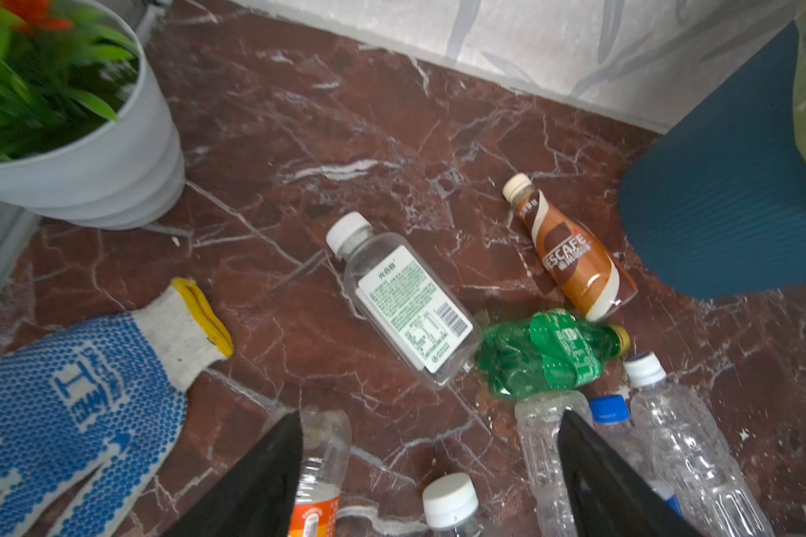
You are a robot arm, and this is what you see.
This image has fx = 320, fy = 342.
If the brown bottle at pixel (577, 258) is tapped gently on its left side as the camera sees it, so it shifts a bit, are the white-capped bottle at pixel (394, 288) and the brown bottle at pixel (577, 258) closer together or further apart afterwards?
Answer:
further apart
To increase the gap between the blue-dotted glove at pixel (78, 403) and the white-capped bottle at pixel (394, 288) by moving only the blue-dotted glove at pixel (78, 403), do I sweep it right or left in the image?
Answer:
left
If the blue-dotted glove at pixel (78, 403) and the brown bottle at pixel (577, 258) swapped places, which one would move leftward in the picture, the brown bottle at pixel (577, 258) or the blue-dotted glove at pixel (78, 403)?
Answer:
the brown bottle
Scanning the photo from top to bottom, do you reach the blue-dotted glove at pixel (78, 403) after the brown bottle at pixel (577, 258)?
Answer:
yes
